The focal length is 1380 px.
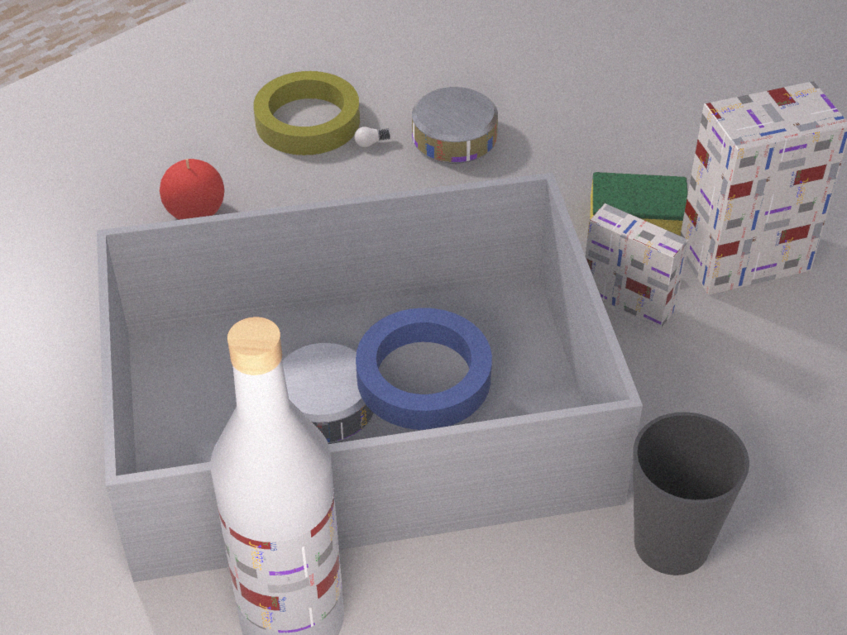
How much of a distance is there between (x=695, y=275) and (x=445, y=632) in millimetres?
431

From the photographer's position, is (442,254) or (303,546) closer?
(303,546)

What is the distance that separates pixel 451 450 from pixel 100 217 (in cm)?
49.4

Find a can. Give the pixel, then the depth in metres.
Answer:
[327, 389], 1.110 metres

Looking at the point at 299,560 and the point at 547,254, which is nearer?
the point at 299,560

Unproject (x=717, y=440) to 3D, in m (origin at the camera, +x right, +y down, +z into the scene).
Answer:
(0.213, 0.089, 1.003)

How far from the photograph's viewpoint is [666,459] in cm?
102.8

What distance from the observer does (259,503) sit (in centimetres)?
84.8

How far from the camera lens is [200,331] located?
120.1 centimetres

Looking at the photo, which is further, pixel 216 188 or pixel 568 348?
pixel 216 188

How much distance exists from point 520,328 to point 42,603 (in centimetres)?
45.5

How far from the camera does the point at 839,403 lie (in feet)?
3.762

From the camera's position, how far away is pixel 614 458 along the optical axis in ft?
3.382

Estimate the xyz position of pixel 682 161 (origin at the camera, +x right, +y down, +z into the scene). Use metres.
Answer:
(0.255, -0.153, 1.360)

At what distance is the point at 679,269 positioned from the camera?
1.175m

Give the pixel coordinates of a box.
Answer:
(762, 185)

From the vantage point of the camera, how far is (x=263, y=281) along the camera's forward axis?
3.889 ft

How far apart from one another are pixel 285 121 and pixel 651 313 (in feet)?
1.448

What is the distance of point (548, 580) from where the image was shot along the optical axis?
3.379 ft
